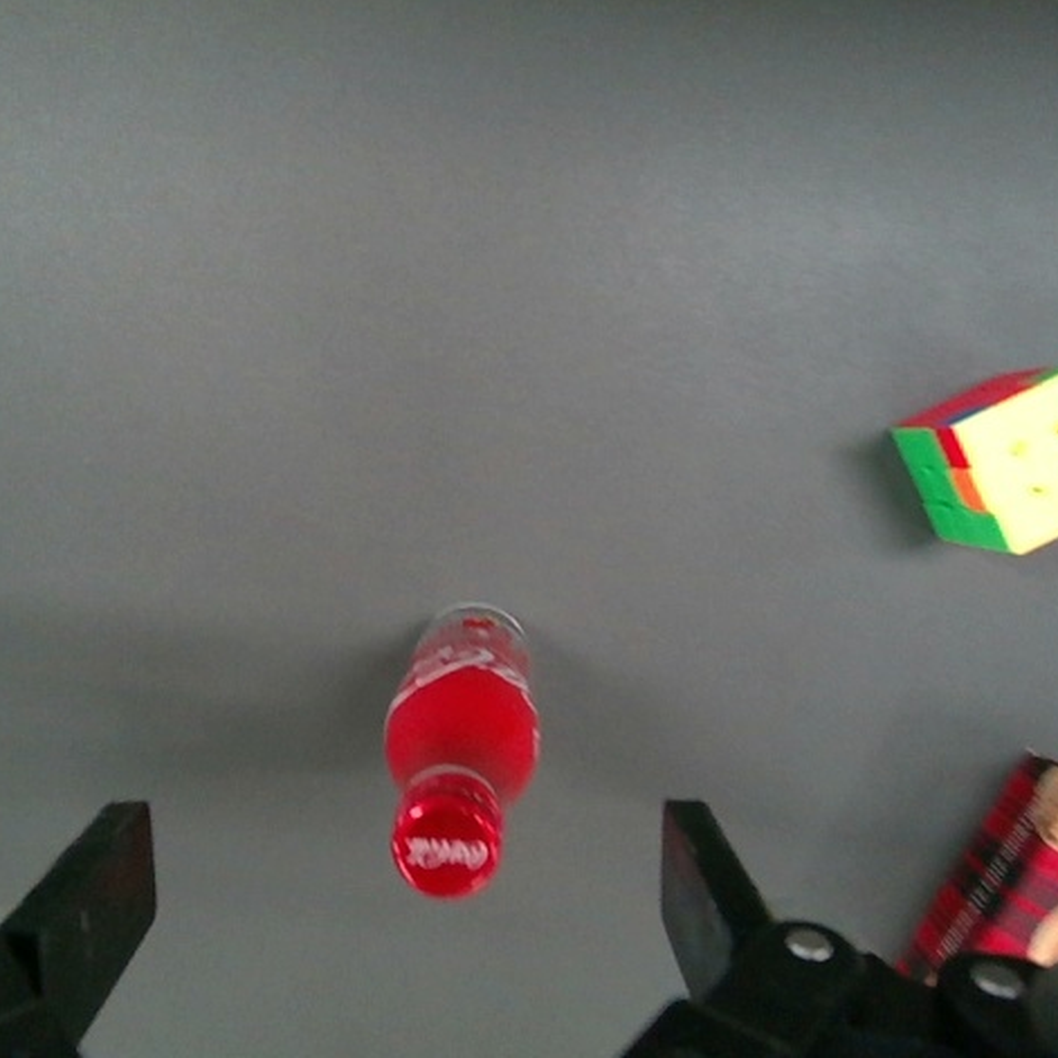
How far should the jaws open to grab the cap? Reply in plain English.
=> Close to 1.1 inches.
Can you tell me which is farther away, the bottle or the puzzle cube near (1023, 457)? Reply in plain English.
=> The puzzle cube.
